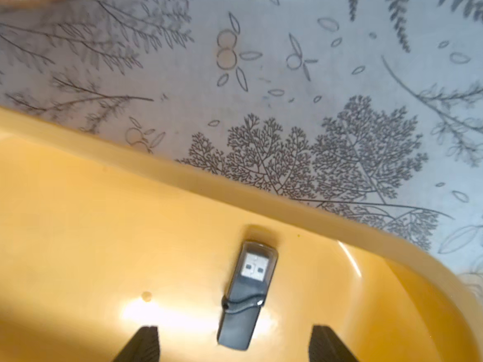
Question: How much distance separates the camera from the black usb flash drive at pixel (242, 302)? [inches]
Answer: 5.4 inches

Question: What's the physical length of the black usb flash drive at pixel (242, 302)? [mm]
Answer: 55 millimetres

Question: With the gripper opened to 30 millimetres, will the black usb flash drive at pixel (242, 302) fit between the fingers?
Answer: yes

